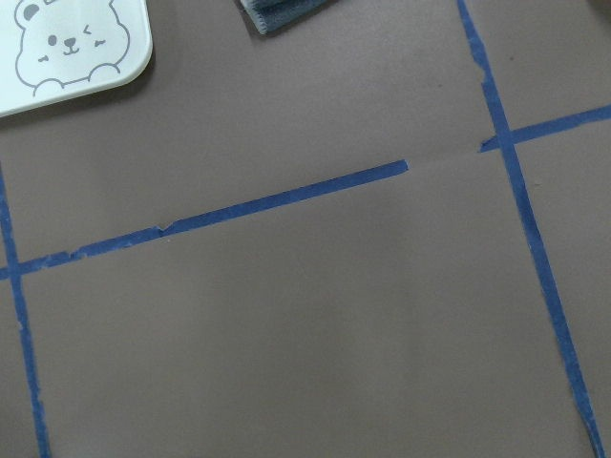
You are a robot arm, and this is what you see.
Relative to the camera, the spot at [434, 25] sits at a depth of 33.5 cm.
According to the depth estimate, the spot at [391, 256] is 32.4 cm from the camera.
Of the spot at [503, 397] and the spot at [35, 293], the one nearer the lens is the spot at [503, 397].
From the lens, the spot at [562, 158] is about 31.5 cm away.
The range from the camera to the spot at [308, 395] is 32.3 cm.
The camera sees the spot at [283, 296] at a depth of 33.1 cm.
